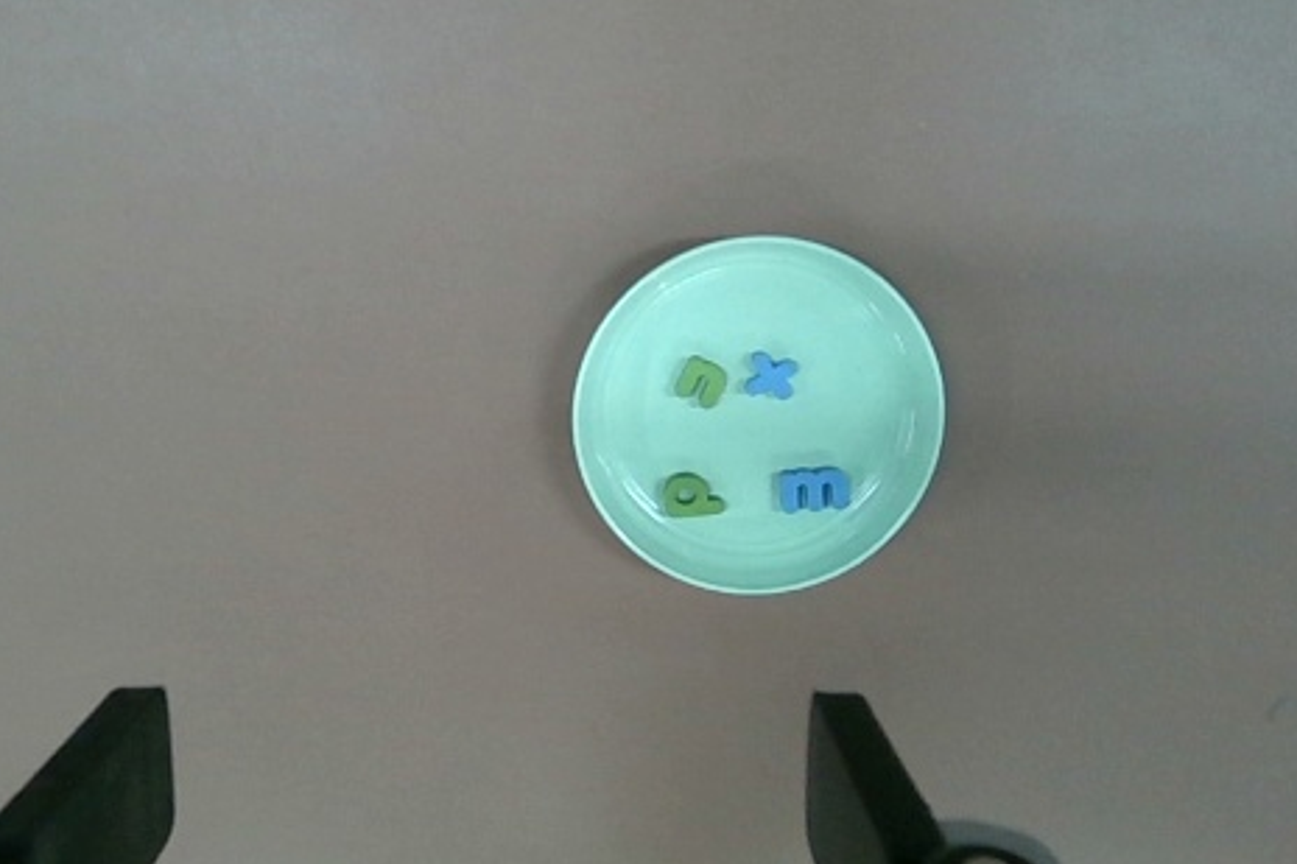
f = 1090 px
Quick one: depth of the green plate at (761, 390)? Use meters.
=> Estimated at 0.61 m.
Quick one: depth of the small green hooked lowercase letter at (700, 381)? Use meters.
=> Estimated at 0.60 m.
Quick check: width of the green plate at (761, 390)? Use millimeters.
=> Just about 200 mm.
